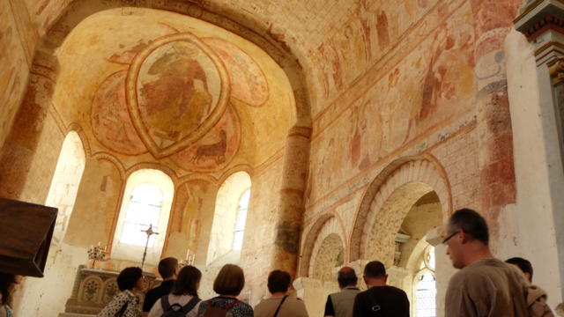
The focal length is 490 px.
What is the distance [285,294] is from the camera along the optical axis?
13.1ft

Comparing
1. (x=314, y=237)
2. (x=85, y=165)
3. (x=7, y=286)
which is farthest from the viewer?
(x=85, y=165)

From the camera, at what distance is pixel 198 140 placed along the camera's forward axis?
17812 mm

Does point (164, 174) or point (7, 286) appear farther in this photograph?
point (164, 174)

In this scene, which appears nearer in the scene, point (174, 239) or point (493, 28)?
point (493, 28)

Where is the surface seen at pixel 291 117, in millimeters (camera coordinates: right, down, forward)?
(273, -1208, 14586)

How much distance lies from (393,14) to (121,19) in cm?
772

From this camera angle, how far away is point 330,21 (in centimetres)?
1266

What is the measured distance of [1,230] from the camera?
159 inches

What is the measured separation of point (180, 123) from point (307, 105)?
5.59 m

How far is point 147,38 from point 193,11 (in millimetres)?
2216

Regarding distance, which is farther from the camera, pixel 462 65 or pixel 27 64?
pixel 27 64

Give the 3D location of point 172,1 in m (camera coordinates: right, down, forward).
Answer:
(-3.05, -4.38, 13.78)

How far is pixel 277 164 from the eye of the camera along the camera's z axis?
15.5 meters

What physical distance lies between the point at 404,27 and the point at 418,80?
159cm

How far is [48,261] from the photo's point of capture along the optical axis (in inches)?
539

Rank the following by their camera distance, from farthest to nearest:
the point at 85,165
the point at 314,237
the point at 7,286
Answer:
the point at 85,165, the point at 314,237, the point at 7,286

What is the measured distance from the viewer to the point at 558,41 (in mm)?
5457

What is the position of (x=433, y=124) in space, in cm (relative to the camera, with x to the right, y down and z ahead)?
(255, -57, 834)

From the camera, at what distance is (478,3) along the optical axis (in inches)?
296

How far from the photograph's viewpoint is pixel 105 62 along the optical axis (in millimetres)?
15562

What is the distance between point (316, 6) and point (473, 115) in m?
6.54

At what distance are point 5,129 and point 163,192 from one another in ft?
26.2
